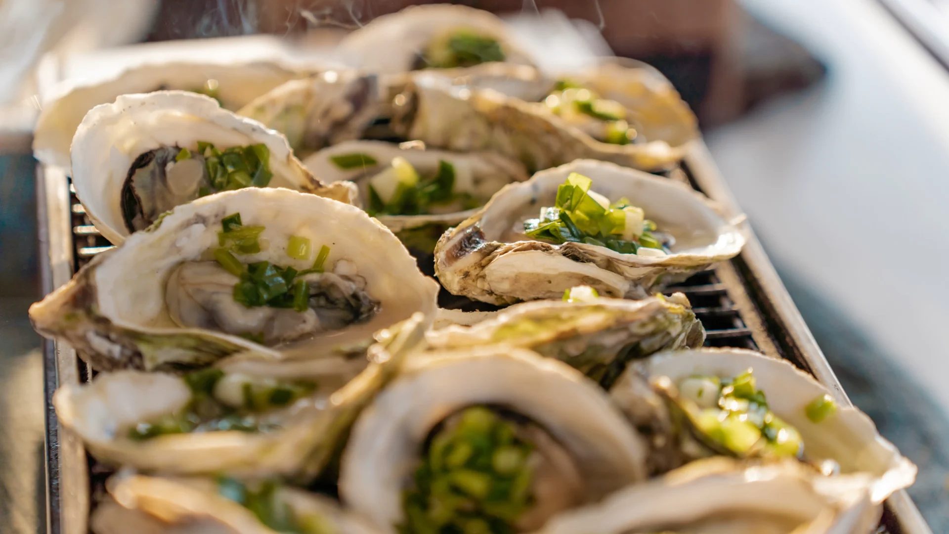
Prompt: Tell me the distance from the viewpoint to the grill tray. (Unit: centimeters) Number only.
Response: 34.3

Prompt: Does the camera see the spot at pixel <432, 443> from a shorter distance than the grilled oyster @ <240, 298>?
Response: Yep

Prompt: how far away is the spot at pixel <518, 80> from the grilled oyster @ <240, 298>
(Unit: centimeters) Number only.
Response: 19.6

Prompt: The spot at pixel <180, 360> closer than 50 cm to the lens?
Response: Yep

